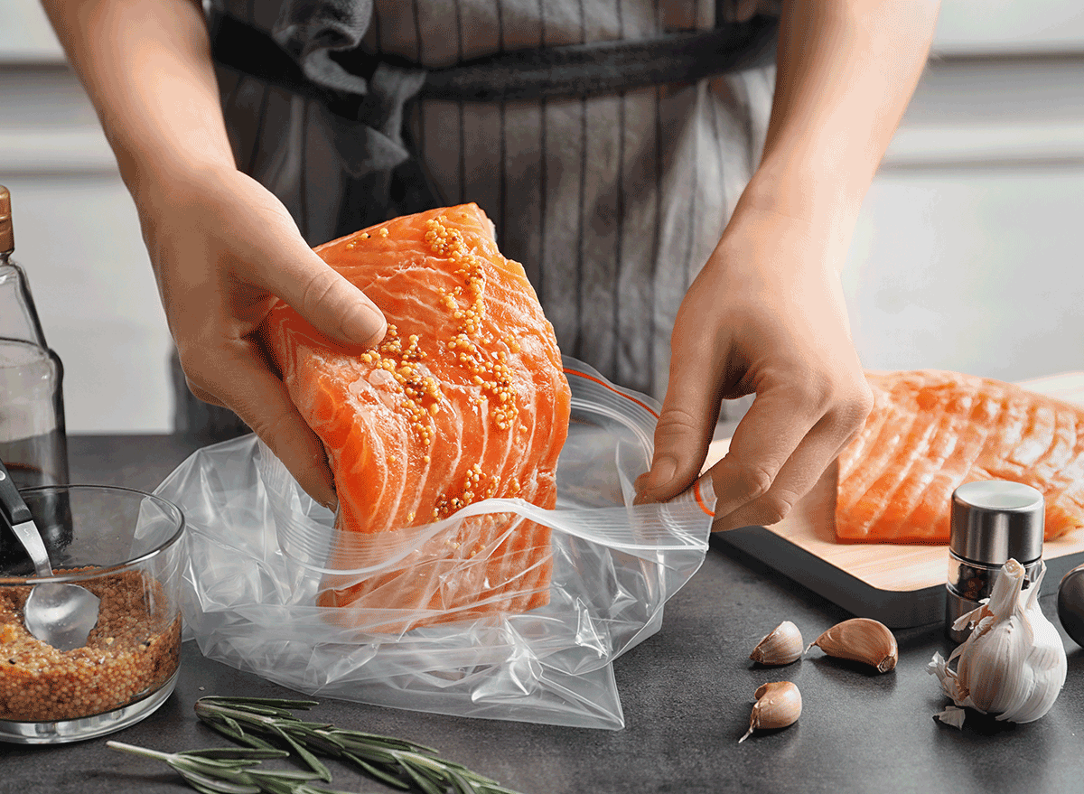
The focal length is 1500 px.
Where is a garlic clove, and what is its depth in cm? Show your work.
Location: (861, 642)
Edges: (817, 637), (899, 651)
Size in the image = sqrt((899 - 817)**2 + (651 - 637)**2) = 83 px
Physical size ~ 3.3 cm
Depth = focal length * physical size / size in the image = 1500 * 3.3 / 83 = 59.6 cm
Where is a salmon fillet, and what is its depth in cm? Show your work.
Location: (432, 422)
Edges: (422, 214), (441, 621)
Size in the image = sqrt((441 - 422)**2 + (621 - 214)**2) = 407 px
Physical size ~ 16.1 cm
Depth = focal length * physical size / size in the image = 1500 * 16.1 / 407 = 59.3 cm
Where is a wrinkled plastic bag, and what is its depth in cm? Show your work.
Location: (446, 658)
Edges: (182, 597), (698, 566)
Size in the image = sqrt((698 - 182)**2 + (597 - 566)**2) = 517 px
Physical size ~ 20.7 cm
Depth = focal length * physical size / size in the image = 1500 * 20.7 / 517 = 60.1 cm
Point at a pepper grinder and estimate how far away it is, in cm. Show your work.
Location: (988, 543)
Edges: (948, 636), (1017, 484)
Size in the image = sqrt((1017 - 948)**2 + (636 - 484)**2) = 167 px
Physical size ~ 6.9 cm
Depth = focal length * physical size / size in the image = 1500 * 6.9 / 167 = 62.0 cm
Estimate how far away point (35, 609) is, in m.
0.553
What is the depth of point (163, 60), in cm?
68.0
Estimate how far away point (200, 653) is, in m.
0.614
